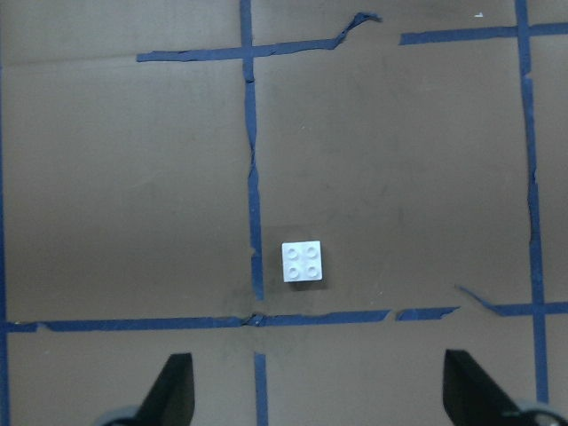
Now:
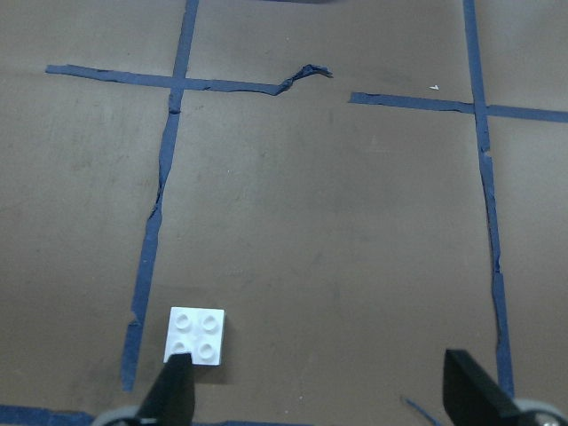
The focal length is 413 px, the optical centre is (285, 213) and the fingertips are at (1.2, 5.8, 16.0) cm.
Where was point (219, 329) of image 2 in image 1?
[318, 255]
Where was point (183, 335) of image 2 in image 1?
[294, 262]
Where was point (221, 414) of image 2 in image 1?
[326, 308]
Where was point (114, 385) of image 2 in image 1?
[250, 297]
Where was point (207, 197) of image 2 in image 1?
[289, 153]
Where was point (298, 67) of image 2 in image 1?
[350, 17]
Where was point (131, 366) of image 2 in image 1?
[259, 284]
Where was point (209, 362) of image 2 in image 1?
[315, 278]
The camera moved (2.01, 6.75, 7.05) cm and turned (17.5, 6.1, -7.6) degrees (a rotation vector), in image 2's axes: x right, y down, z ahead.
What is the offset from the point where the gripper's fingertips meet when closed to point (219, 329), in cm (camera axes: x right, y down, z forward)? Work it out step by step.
Match in image 1: (318, 255)
Lens distortion: small
Without the rotation = (318, 255) rotated by (-17.5, -6.1, 7.6) degrees = (259, 392)
Parallax in y = 392 - 329 = 63 px
Pixels from centre = 392 - 213 = 179 px
Depth = (focal length * move down - pixels from centre * move ahead) / parallax = (413 * 6.75 - 179 * 7.05) / 63 = (2787.75 - 1261.95) / 63 = 1525.8 / 63 = 24.2 cm
Right of the camera = (x - centre x) * depth / focal length = (219 - 285) * 24.2 / 413 = -3.9 cm
Down from the camera = (y - centre y) * depth / focal length = (329 - 213) * 24.2 / 413 = 6.8 cm
Offset = (right, down, depth) - fingertips = (-3.9, 6.8, 24.2) - (1.2, 5.8, 16.0) = (-5.1, 1.0, 8.2) cm
Is that point where the fingertips would close? no
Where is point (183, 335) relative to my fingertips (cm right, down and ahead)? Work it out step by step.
Match in image 1: (294, 262)
Lens distortion: small
Without the rotation = (294, 262) rotated by (-17.5, -6.1, 7.6) degrees = (232, 397)
Parallax in y = 397 - 335 = 62 px
Pixels from centre = 397 - 213 = 184 px
Depth = (focal length * move down - pixels from centre * move ahead) / parallax = (413 * 6.75 - 184 * 7.05) / 62 = (2787.75 - 1297.2) / 62 = 1490.55 / 62 = 24.0 cm
Right of the camera = (x - centre x) * depth / focal length = (183 - 285) * 24.0 / 413 = -5.9 cm
Down from the camera = (y - centre y) * depth / focal length = (335 - 213) * 24.0 / 413 = 7.1 cm
Offset = (right, down, depth) - fingertips = (-5.9, 7.1, 24.0) - (1.2, 5.8, 16.0) = (-7.1, 1.3, 8.0) cm
Is that point where the fingertips would close? no
